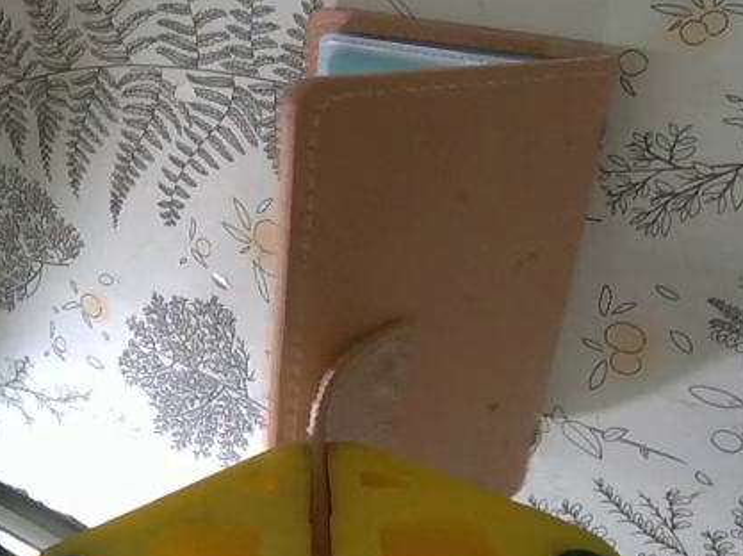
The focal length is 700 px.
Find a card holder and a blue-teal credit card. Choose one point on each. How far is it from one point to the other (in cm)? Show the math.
Card holder: pixel (435, 193), depth ≈ 10.3 cm
Blue-teal credit card: pixel (344, 52), depth ≈ 17.0 cm
Offset across the image ≈ 3.7 cm
Depth offset = 17.0 − 10.3 = 6.7 cm
Distance = √(offset across the image² + depth offset²) = √(3.7² + 6.7²) = 7.7 cm
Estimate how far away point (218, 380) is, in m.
0.23
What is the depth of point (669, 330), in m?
0.16
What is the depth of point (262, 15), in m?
0.19
